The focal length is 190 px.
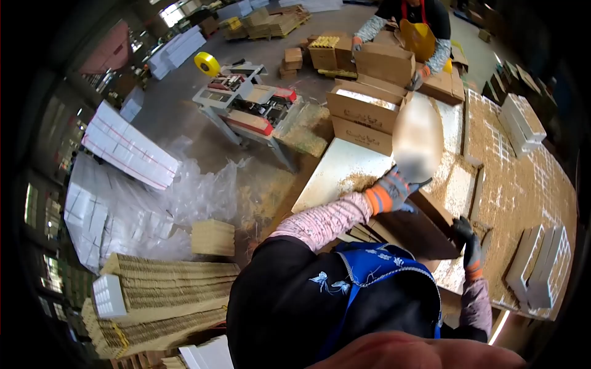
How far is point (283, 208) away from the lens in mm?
1592

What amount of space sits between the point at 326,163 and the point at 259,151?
3.942ft

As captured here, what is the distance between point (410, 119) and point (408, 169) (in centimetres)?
29.3

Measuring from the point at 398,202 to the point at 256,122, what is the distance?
99.0cm

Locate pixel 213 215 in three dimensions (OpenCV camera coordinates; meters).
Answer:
(-0.887, 0.331, 1.685)

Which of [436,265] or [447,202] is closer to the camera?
[436,265]

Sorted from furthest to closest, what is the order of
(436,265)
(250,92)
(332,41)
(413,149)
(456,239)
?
(332,41), (250,92), (413,149), (436,265), (456,239)

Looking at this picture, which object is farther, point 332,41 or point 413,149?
point 332,41

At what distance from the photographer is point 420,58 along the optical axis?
807 mm

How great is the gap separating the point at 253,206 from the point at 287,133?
0.849 metres

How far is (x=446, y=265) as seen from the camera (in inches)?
22.43

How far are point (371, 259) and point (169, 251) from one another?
1.809m

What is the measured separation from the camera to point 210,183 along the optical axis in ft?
5.956

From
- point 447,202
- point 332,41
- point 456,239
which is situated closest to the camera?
point 456,239

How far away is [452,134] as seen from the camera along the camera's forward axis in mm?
768

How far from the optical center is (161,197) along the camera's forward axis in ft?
5.859

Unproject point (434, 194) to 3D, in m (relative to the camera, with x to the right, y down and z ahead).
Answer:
(0.579, 0.057, 0.688)

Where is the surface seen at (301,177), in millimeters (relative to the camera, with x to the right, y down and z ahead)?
(-20, -40, 1625)

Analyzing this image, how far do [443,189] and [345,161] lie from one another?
1.611 feet

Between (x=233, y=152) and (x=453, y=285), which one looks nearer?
(x=453, y=285)

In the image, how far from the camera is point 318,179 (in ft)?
2.870

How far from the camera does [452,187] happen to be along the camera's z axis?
0.684m

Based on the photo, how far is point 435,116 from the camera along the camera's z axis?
0.826 meters
